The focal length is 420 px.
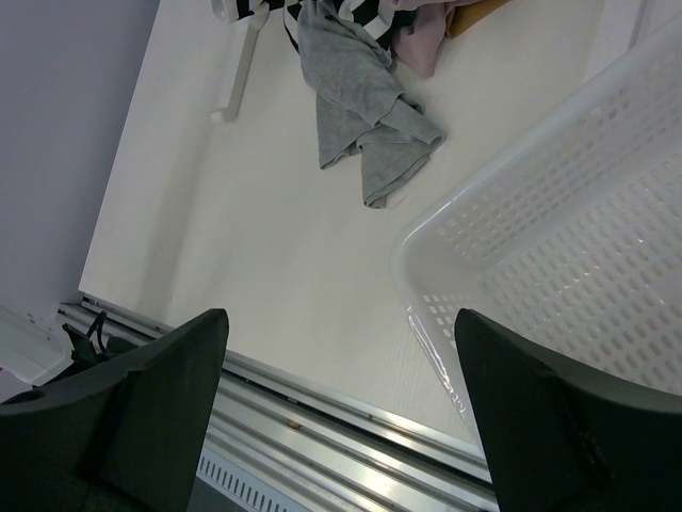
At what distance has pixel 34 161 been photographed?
2.423ft

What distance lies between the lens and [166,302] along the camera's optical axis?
0.642 m

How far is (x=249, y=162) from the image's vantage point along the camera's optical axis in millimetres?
601

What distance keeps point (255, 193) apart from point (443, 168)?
0.888 ft

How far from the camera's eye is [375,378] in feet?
1.441

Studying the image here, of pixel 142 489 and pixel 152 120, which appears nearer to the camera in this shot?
pixel 142 489

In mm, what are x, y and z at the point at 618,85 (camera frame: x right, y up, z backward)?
(181, 116, -273)

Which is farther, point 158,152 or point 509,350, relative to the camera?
point 158,152

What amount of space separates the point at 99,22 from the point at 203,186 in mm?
443

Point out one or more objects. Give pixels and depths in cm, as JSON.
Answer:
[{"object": "white perforated basket", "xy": [427, 309], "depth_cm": 31.9}]

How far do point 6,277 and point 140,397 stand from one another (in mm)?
856

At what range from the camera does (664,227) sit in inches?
12.88

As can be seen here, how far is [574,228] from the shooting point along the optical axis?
360 millimetres

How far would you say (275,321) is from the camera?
0.524m

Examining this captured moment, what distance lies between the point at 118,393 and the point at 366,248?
1.325 ft

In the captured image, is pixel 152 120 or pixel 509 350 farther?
pixel 152 120

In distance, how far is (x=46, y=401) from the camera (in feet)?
0.222

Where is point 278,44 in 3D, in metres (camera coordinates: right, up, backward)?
(-0.099, 0.321, -0.616)
